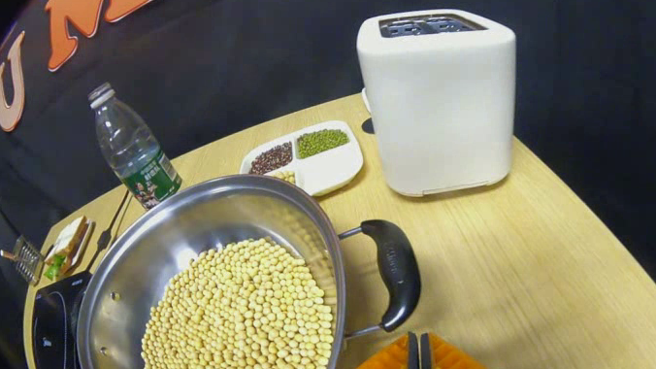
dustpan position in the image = not in view
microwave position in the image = not found
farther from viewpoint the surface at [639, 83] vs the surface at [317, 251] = the surface at [639, 83]
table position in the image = [569, 284]
